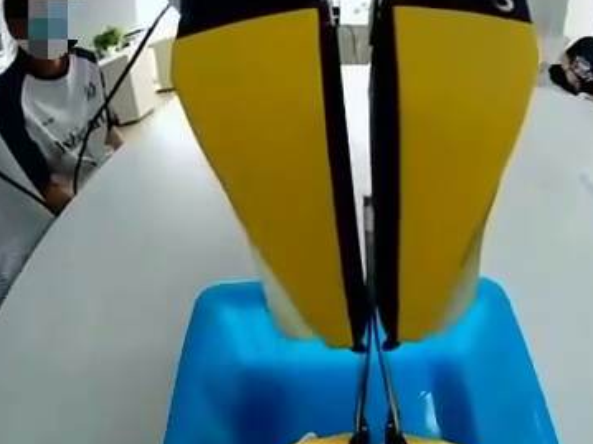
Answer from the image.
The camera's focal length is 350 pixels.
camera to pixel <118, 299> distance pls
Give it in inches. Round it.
8 in.

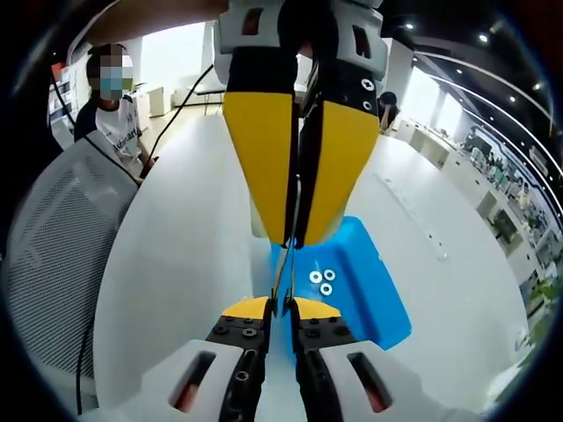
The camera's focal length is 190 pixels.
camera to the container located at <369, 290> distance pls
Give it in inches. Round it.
8 in.

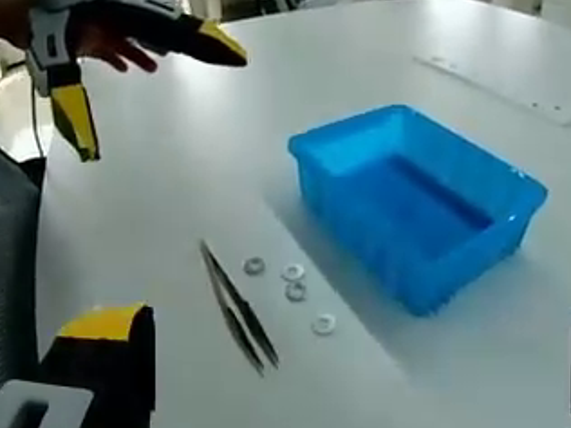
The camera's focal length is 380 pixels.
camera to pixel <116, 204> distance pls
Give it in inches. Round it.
13 in.

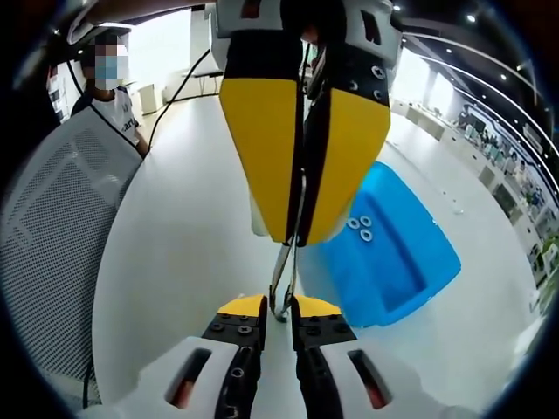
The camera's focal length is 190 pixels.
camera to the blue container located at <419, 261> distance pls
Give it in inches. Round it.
6 in.

